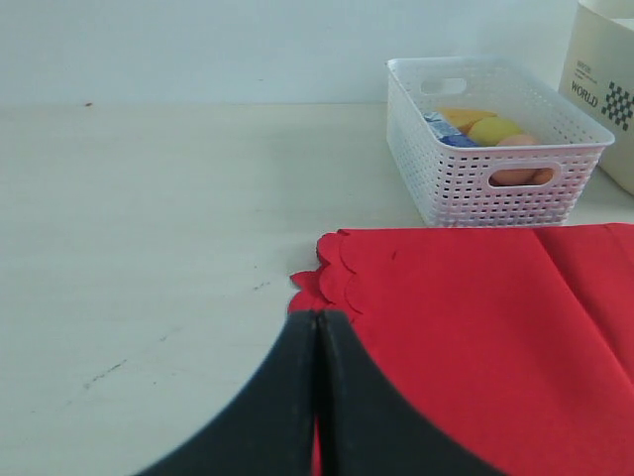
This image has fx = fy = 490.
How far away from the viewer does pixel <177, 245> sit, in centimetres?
41.6
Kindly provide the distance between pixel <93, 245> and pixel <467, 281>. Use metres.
0.307
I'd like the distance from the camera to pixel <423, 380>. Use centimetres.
30.4
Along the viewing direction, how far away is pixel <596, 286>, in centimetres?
36.9
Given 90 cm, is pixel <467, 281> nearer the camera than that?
yes
